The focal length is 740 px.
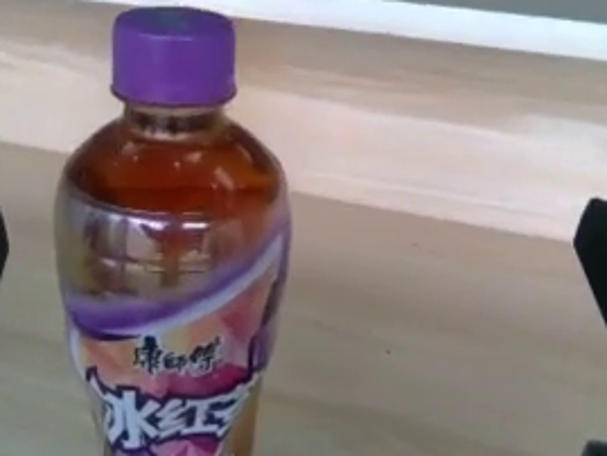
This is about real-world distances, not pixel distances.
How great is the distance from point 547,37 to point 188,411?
0.885 feet

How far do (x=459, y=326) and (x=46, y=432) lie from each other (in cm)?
22.5

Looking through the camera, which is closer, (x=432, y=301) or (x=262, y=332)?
(x=262, y=332)

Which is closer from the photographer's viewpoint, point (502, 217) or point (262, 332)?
point (262, 332)

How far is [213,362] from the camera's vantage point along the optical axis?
0.616 feet

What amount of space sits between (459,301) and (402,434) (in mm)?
106

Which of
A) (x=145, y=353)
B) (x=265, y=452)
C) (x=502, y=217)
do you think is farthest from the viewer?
(x=502, y=217)

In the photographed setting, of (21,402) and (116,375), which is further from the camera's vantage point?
(21,402)

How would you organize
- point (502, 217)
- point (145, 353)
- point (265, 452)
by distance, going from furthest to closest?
point (502, 217) > point (265, 452) > point (145, 353)

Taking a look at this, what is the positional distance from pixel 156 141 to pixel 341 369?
0.24m

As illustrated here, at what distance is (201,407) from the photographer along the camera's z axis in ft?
0.64

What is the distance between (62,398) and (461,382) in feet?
0.66

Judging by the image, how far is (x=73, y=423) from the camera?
339mm

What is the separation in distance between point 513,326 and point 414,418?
0.301ft

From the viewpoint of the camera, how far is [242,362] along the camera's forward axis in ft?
0.64

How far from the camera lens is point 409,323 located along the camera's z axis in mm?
414

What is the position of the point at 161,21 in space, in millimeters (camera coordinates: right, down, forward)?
(-34, -48, 171)

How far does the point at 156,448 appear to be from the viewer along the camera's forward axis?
203 mm

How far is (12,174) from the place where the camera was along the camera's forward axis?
1.681 feet

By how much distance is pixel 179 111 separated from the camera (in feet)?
0.56

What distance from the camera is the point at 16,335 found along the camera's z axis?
381mm

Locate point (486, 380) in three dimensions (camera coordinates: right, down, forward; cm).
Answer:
(9.2, 7.8, 38.2)

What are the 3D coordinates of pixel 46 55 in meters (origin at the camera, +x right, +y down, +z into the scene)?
(-0.178, -0.119, 0.496)
